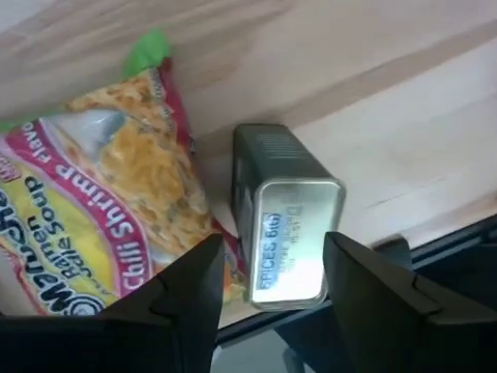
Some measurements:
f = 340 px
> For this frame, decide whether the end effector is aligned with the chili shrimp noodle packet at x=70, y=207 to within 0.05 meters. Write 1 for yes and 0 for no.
0
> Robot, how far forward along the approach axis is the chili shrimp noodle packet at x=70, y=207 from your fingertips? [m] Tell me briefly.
About 0.038 meters along the axis.
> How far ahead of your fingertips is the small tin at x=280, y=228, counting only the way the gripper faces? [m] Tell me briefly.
0.016 meters from the fingertips.
